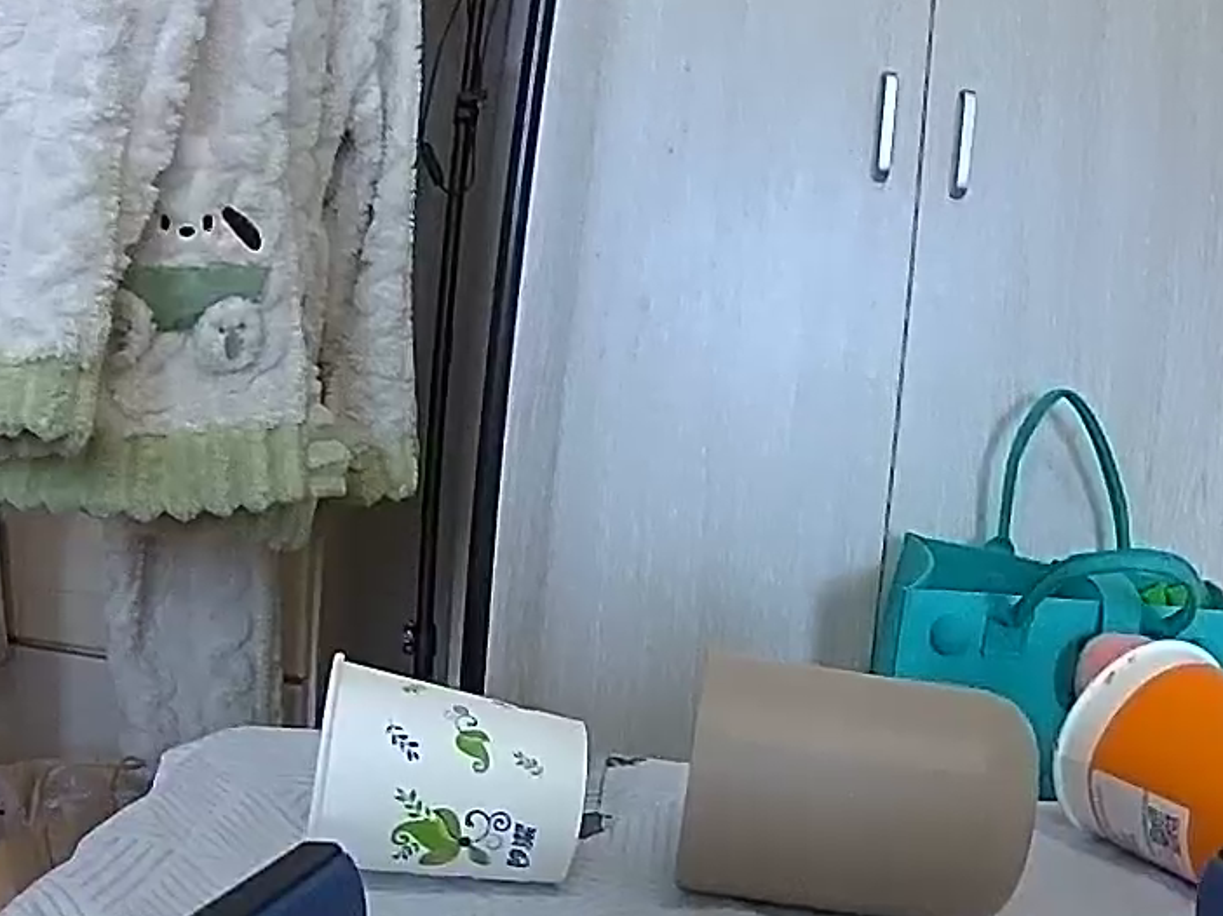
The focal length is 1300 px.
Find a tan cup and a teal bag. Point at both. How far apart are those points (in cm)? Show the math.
Tan cup: pixel (852, 794), depth ≈ 37.1 cm
Teal bag: pixel (978, 613), depth ≈ 95.3 cm
Gap in the image plane ≈ 13.4 cm
Depth gap = 95.3 − 37.1 = 58.2 cm
Total distance = √(gap in the image plane² + depth gap²) = √(13.4² + 58.2²) = 59.7 cm
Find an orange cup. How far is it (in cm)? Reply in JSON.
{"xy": [1171, 763], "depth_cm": 43.9}
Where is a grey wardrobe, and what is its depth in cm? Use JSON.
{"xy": [1027, 0], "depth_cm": 110.4}
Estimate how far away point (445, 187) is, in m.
1.296
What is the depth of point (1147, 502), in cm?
117.0
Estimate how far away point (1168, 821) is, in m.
0.437
